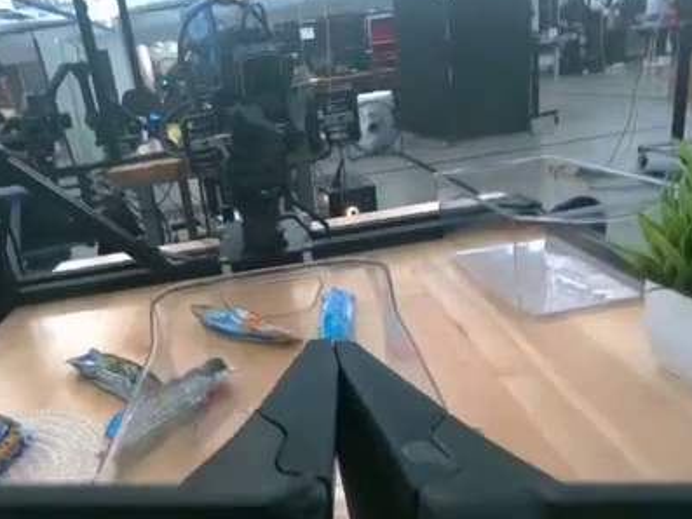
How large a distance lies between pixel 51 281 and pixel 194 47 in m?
0.400

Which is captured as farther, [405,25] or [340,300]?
[405,25]

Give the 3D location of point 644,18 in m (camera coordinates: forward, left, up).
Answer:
(4.075, -2.005, 1.633)

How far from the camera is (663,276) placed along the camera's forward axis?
0.407 meters

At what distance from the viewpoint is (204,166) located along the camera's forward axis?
0.573 m

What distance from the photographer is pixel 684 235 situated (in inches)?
15.23

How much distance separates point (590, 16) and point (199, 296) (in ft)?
13.903

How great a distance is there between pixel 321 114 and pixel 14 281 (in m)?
0.478

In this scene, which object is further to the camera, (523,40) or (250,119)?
(523,40)

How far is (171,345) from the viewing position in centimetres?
56.3

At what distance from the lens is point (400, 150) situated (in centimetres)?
423.0

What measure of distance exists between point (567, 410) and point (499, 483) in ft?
1.263

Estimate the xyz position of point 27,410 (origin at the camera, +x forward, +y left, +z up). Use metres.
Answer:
(0.471, 0.284, -0.134)

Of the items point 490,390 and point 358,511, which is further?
point 490,390

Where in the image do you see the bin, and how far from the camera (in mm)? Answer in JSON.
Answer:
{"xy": [314, 324], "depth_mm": 578}

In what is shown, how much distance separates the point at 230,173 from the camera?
0.576 m

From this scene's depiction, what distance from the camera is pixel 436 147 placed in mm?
4131

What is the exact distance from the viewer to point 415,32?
403.9 centimetres
